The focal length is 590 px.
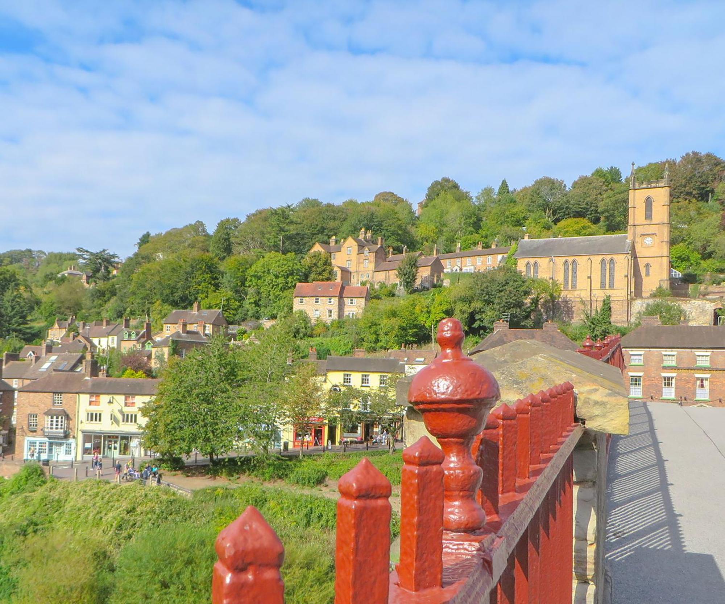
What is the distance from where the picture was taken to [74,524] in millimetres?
23969

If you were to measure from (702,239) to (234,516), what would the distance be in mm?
68735

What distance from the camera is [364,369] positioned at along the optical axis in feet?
149

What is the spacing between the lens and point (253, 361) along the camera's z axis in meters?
42.8

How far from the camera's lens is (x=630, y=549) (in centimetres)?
1110

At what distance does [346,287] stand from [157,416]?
42.0m

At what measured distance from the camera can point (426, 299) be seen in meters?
65.6

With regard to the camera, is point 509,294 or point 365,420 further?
point 509,294

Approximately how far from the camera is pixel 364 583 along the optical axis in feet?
3.78

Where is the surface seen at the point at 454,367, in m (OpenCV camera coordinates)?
(0.28, 0.20, 1.75)

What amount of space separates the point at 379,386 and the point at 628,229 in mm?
40951

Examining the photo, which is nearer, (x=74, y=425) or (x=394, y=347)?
(x=74, y=425)

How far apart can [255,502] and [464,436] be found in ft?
89.3

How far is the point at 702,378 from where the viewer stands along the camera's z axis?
4053cm

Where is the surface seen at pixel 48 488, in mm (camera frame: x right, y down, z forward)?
(-14989, 8919, 27984)

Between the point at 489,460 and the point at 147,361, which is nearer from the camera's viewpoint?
the point at 489,460

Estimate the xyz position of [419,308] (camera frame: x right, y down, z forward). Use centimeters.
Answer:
(613, 74, 6294)

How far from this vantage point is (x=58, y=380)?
47.6m

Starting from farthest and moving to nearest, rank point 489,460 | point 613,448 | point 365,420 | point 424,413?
point 365,420 → point 613,448 → point 489,460 → point 424,413

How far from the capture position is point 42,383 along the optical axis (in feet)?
155

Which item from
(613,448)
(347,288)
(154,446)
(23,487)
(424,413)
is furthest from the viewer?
(347,288)

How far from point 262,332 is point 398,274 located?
32567 mm

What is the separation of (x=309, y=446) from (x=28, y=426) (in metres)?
22.7
